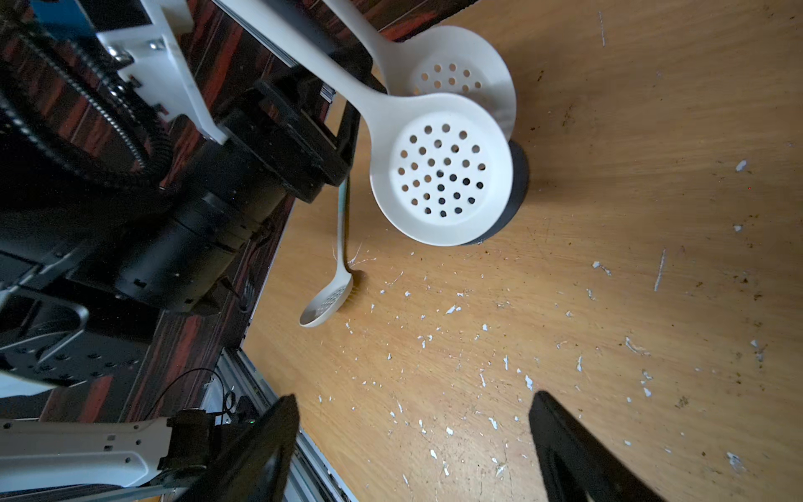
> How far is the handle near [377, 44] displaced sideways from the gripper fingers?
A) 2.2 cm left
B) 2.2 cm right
A
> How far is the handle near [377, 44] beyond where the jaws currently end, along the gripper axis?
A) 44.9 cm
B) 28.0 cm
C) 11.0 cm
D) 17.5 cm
D
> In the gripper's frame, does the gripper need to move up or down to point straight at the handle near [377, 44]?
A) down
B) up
B
